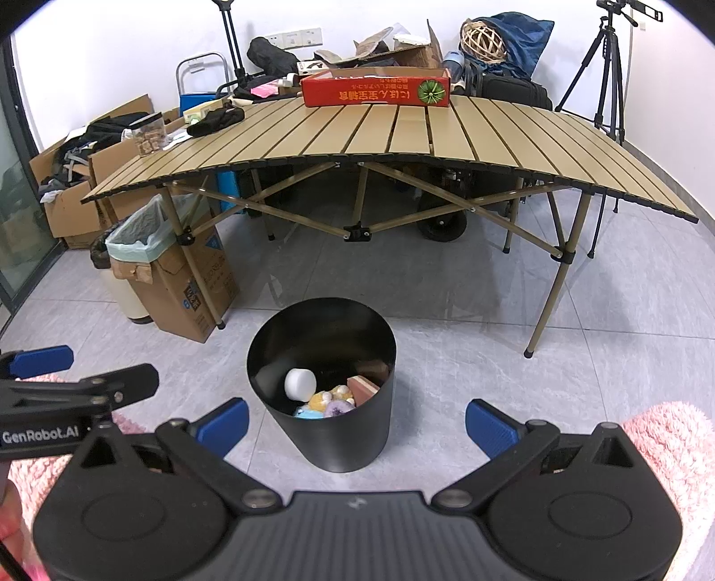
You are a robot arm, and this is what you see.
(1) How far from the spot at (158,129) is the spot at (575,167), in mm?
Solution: 863 millimetres or so.
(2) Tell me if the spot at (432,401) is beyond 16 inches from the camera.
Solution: yep
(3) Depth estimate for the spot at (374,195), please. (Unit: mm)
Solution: It's roughly 1336 millimetres from the lens.
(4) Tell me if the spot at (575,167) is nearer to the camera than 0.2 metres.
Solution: nope
